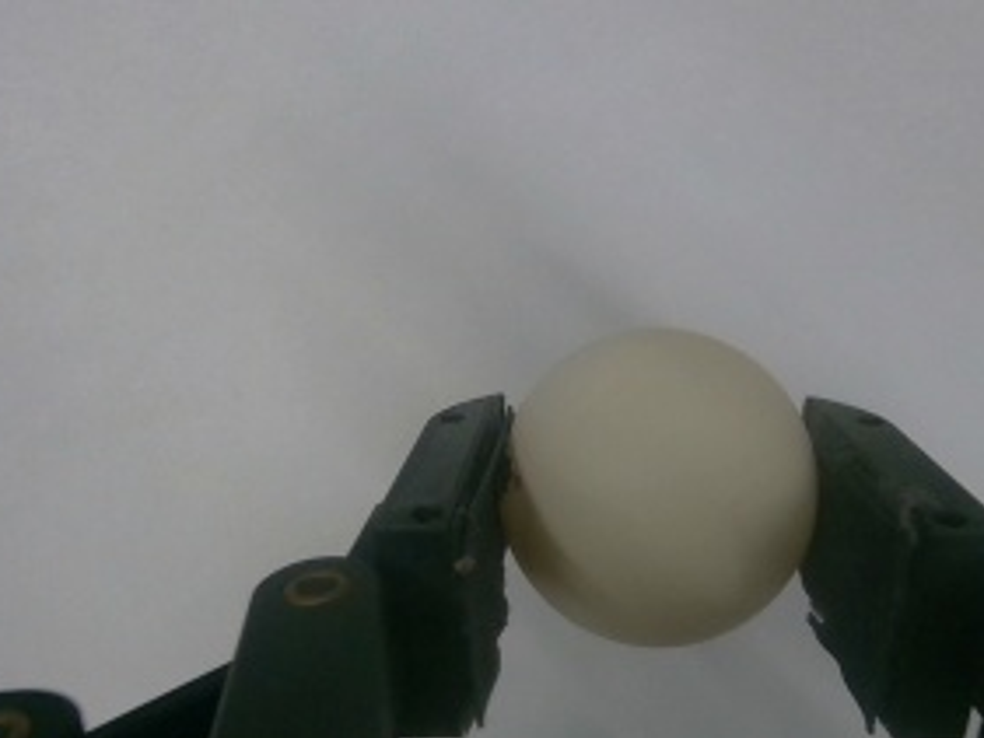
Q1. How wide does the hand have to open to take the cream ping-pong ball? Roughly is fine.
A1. 4 cm

